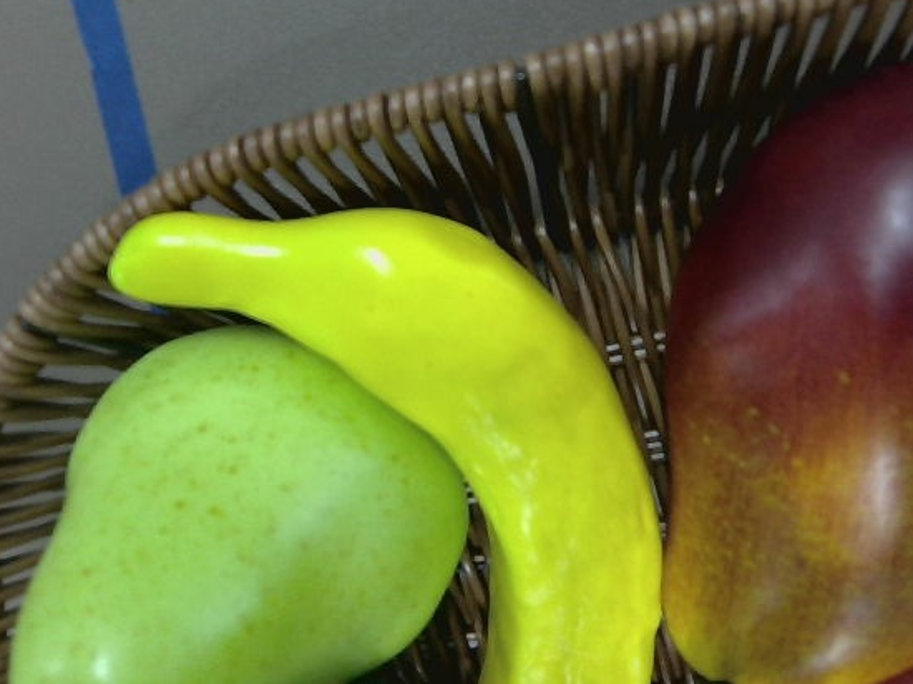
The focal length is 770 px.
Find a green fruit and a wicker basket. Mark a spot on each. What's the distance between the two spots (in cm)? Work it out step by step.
Green fruit: pixel (259, 538), depth ≈ 11.5 cm
Wicker basket: pixel (591, 150), depth ≈ 14.7 cm
Gap across the image ≈ 8.4 cm
Depth gap = 14.7 - 11.5 = 3.2 cm
Distance = √(gap across the image² + depth gap²) = √(8.4² + 3.2²) = 9.0 cm
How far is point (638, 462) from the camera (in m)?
0.134
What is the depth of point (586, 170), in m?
0.152
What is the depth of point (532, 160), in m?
0.153
